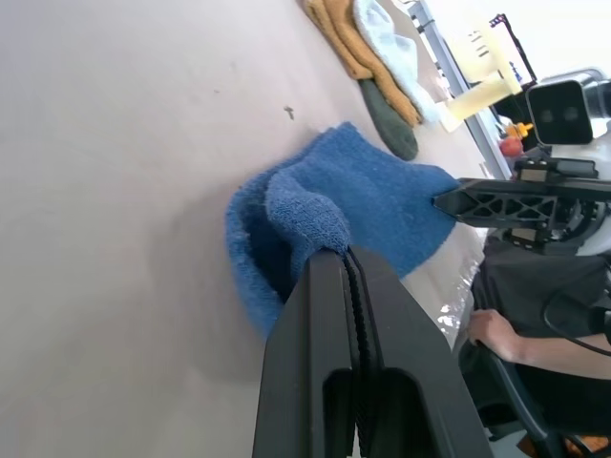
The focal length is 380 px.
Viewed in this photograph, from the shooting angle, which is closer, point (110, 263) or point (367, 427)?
point (367, 427)

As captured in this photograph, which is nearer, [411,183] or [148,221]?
[148,221]

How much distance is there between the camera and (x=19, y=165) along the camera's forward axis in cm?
9.9

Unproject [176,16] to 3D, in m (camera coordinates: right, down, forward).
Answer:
(-0.061, -0.101, 0.175)

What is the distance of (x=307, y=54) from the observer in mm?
274

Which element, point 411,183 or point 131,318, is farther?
point 411,183

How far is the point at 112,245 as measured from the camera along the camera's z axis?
0.357ft

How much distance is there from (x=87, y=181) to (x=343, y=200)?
0.103 metres

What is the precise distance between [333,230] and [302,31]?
9.55 inches

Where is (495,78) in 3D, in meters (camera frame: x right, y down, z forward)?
(0.250, -0.199, 0.487)

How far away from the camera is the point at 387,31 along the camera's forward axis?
13.33 inches

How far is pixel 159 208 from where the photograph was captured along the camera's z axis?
4.95 inches

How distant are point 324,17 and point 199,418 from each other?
1.024 ft

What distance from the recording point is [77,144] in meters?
0.113

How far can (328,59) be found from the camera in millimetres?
299

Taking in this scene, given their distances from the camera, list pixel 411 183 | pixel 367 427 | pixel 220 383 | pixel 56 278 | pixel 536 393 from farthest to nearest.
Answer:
pixel 536 393 → pixel 411 183 → pixel 220 383 → pixel 56 278 → pixel 367 427

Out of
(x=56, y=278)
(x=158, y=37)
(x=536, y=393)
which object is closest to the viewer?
(x=56, y=278)

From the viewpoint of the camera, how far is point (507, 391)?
0.765 metres

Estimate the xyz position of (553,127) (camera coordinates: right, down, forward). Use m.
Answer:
(0.159, -0.066, 0.237)

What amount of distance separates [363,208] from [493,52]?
39.0 cm

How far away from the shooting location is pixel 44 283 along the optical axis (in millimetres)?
93

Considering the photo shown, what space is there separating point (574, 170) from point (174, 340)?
0.236 metres

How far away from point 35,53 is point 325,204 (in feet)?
0.337
